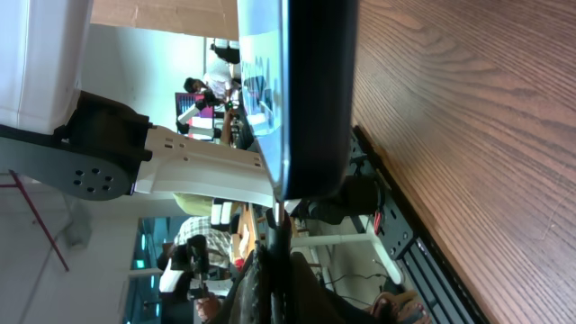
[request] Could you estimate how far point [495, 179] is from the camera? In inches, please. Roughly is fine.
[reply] About 12 in from the camera.
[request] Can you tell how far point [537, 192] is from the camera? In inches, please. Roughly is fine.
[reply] Roughly 10 in.
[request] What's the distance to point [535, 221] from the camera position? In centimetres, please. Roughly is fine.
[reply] Depth: 26 cm.
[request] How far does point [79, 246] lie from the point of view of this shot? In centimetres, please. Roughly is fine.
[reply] It's 438 cm away.
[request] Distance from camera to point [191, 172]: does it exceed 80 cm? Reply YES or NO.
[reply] NO.
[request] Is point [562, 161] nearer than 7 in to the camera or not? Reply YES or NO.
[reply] NO.
